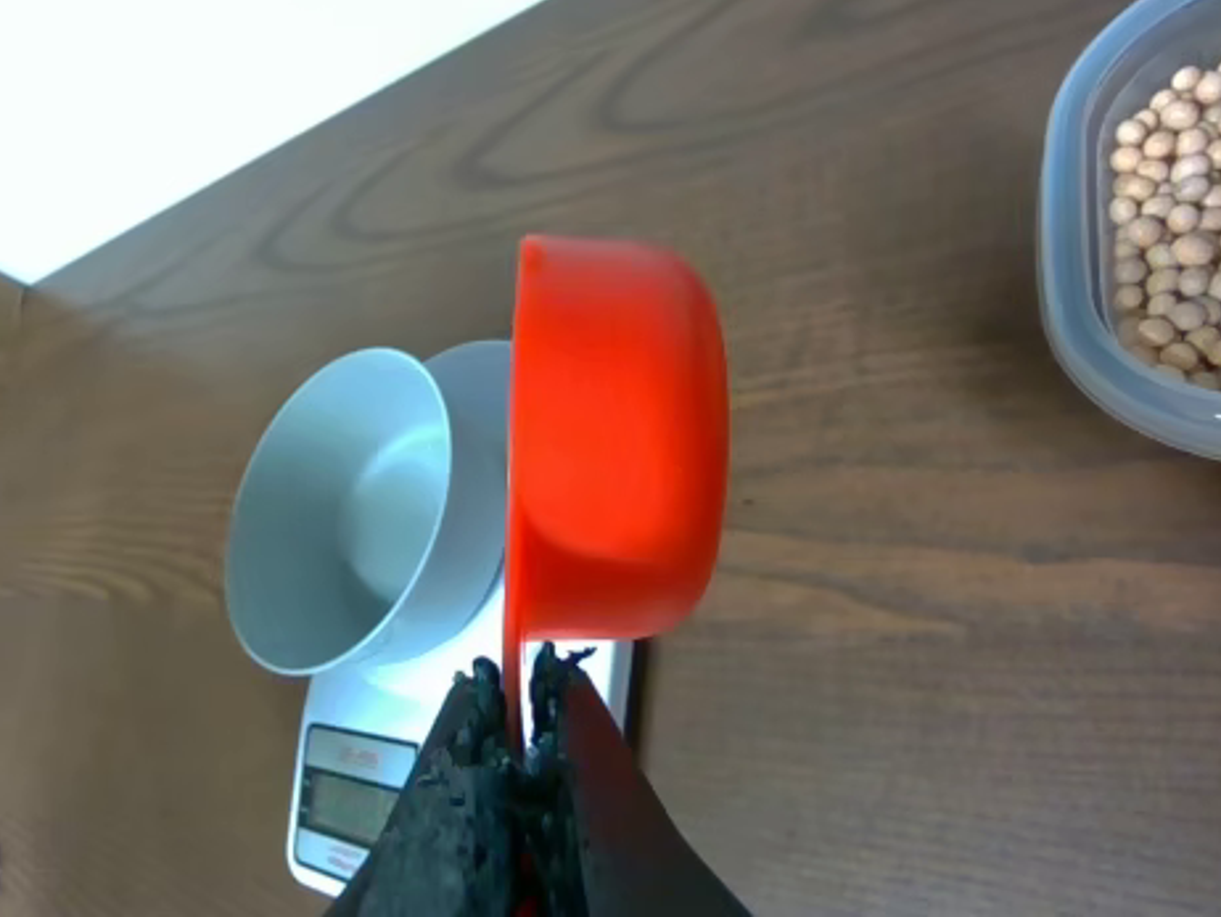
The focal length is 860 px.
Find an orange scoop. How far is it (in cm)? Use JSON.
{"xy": [619, 371], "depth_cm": 9.2}
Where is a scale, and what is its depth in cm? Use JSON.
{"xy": [373, 706], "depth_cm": 34.0}
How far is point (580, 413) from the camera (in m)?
0.090
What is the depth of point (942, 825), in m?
0.221
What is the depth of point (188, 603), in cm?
50.0
